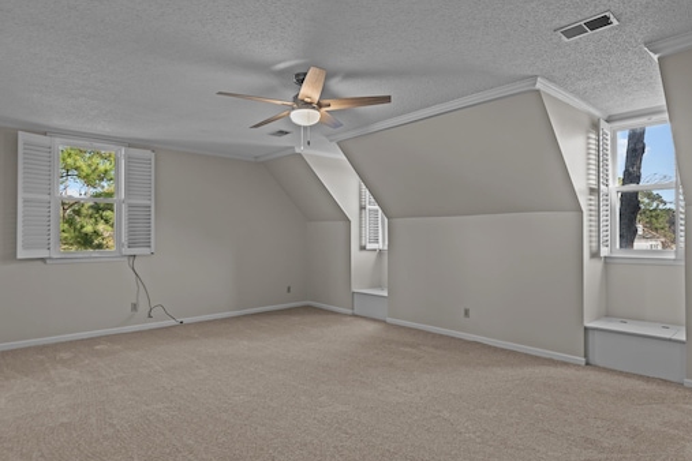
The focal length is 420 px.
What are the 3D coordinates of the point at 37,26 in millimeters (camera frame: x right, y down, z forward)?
(-1816, -1199, 2467)

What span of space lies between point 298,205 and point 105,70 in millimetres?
4333

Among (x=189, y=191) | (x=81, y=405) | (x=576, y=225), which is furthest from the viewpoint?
(x=189, y=191)

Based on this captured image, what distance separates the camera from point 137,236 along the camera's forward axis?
550 cm

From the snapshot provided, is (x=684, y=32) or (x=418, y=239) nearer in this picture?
(x=684, y=32)

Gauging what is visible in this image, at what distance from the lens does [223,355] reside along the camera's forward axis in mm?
4399

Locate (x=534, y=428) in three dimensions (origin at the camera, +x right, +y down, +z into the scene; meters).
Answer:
(1.21, 1.28, 2.73)

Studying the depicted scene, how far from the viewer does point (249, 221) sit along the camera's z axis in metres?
6.69

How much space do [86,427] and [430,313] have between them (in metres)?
3.86

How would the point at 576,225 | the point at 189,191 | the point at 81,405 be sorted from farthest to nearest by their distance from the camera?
the point at 189,191
the point at 576,225
the point at 81,405

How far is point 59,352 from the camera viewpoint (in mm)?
4448

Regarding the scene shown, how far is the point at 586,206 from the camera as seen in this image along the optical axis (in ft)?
13.6

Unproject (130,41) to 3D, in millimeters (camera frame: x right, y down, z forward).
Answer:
(-1378, -1205, 2686)

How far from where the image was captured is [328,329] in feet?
18.3

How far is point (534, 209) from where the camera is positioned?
4.46m

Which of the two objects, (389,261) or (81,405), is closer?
(81,405)

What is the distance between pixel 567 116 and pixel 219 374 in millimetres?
3909

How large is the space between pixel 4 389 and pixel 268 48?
3.44m

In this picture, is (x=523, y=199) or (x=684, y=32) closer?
(x=684, y=32)

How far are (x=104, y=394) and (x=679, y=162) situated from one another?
15.9 ft

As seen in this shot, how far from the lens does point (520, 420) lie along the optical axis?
112 inches

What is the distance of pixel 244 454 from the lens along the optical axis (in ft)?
7.88

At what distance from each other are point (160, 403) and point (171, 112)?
2.75 metres
